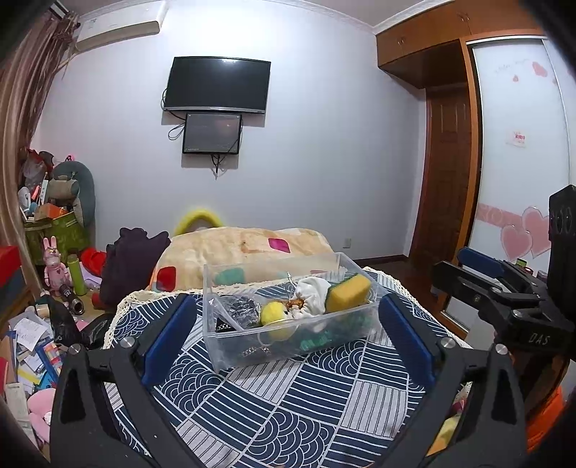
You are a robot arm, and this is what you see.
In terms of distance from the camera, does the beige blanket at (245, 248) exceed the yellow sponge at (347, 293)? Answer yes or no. Yes.
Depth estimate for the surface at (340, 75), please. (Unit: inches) Roughly 58.9 in.
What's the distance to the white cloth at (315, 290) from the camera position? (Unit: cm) Roughly 29.6 cm.
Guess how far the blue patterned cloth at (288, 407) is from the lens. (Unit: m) Roughly 0.190 m.
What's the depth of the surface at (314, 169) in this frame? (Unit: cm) Roughly 169.0 cm.
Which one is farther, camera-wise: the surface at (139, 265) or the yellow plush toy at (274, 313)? The surface at (139, 265).
